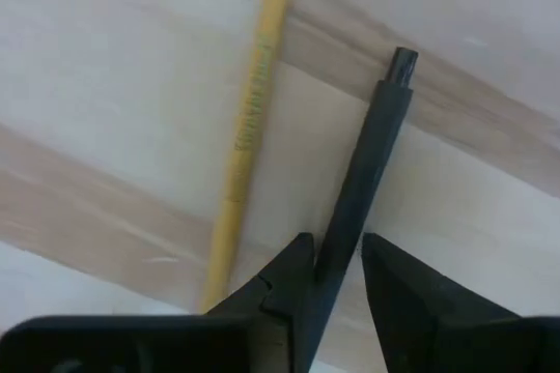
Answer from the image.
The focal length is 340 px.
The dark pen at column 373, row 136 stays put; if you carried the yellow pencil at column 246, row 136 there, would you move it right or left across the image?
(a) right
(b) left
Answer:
(a) right
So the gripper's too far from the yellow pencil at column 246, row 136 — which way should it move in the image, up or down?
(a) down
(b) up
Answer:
(b) up
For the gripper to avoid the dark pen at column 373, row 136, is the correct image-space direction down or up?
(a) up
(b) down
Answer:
(b) down
